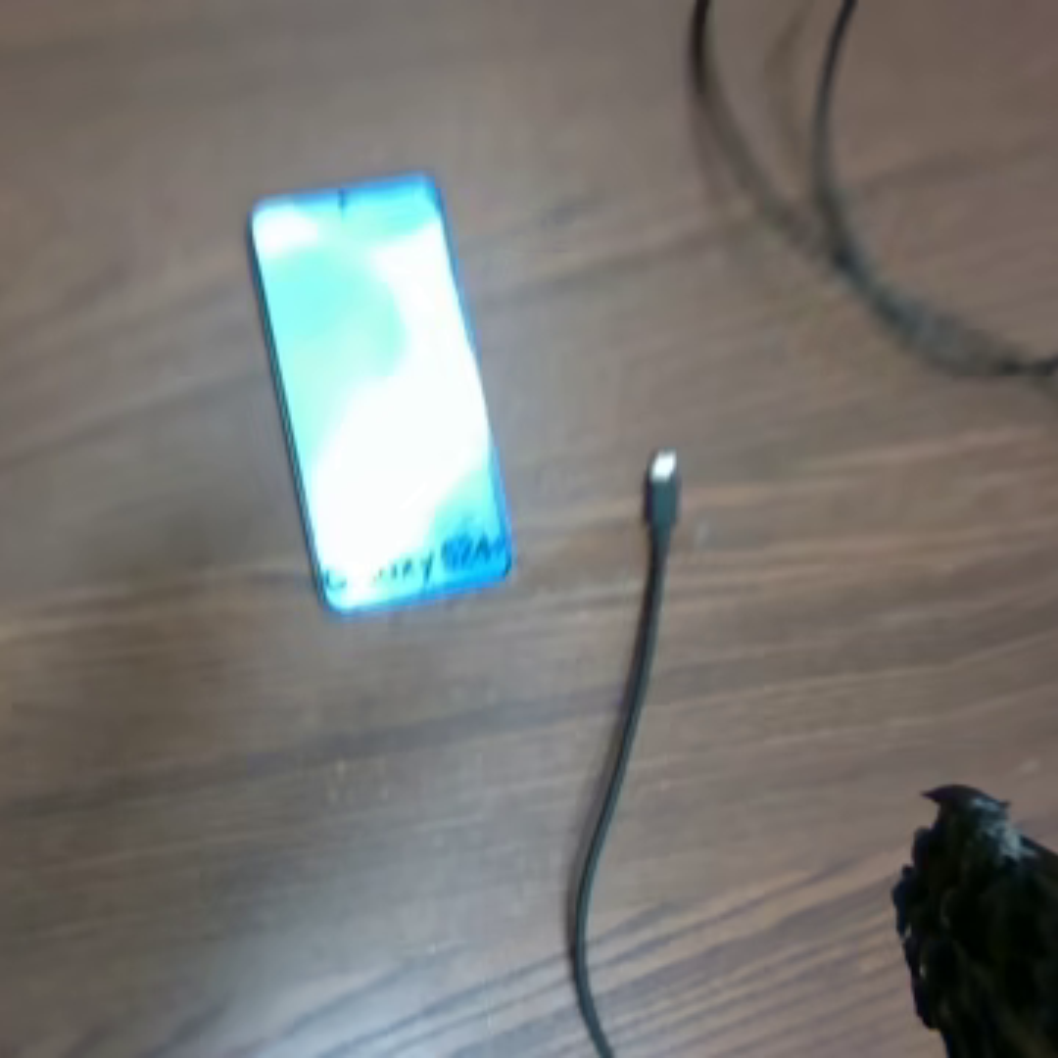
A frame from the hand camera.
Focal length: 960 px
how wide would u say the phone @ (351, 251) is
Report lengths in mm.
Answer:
Roughly 75 mm.
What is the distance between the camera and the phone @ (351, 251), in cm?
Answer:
Roughly 36.4 cm.
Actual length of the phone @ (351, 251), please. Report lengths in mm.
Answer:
Roughly 158 mm.
